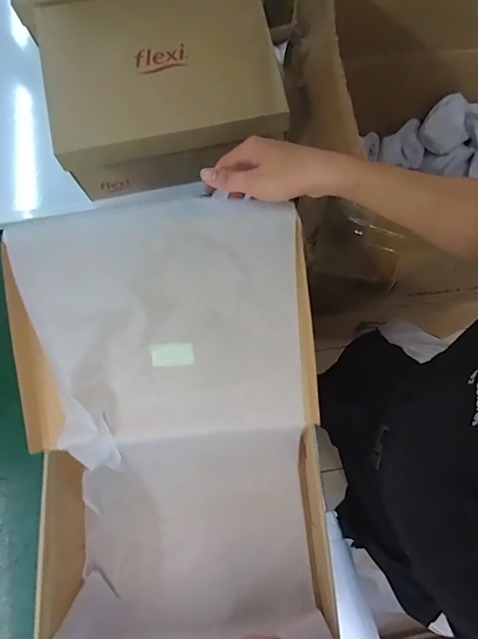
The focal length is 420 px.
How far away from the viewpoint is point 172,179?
74.4 centimetres

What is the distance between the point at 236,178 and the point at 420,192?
0.602 feet

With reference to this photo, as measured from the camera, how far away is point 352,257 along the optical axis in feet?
2.261

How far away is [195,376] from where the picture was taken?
52.8 cm

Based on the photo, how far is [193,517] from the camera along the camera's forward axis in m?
0.607

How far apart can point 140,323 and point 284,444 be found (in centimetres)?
30.7

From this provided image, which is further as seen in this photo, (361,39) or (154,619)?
(361,39)

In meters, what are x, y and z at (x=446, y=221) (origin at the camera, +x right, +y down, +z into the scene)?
(0.202, -0.095, 0.407)

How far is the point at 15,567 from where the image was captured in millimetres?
650

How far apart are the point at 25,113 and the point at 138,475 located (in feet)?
2.942

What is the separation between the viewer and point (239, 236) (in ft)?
1.663

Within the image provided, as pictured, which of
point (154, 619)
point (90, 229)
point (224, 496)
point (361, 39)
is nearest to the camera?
point (90, 229)

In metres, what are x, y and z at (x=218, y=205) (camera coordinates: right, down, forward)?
(-0.022, -0.129, 0.501)

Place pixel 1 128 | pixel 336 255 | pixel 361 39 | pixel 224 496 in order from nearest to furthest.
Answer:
pixel 224 496 → pixel 336 255 → pixel 361 39 → pixel 1 128

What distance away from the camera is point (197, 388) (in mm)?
529

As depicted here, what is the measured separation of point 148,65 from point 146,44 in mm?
35

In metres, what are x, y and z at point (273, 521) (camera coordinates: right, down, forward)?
(0.054, 0.310, 0.624)

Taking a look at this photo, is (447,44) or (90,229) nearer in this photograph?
(90,229)

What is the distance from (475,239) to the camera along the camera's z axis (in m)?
0.405

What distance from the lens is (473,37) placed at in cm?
78.3

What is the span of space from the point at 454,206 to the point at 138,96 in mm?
485

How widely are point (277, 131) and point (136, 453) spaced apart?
52.6 cm

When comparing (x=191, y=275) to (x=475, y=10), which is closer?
(x=191, y=275)
